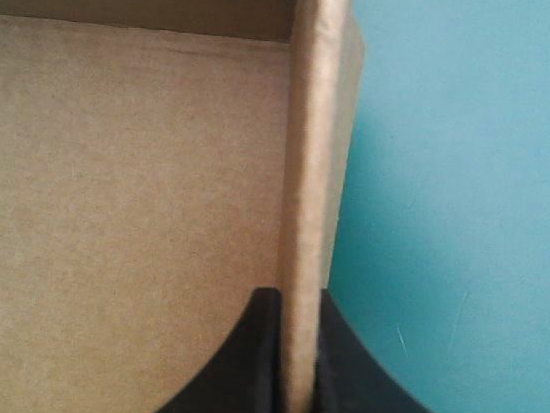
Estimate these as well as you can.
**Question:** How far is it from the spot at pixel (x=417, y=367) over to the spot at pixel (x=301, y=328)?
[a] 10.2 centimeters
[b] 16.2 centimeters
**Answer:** [b]

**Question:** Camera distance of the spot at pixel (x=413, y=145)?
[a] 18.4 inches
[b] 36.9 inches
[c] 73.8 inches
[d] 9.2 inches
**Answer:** [d]

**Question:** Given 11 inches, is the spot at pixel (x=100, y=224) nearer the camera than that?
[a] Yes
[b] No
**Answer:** [a]

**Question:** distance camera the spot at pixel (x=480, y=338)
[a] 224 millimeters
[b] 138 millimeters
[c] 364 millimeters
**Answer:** [a]

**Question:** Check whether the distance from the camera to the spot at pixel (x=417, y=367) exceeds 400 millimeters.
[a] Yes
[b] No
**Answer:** [b]

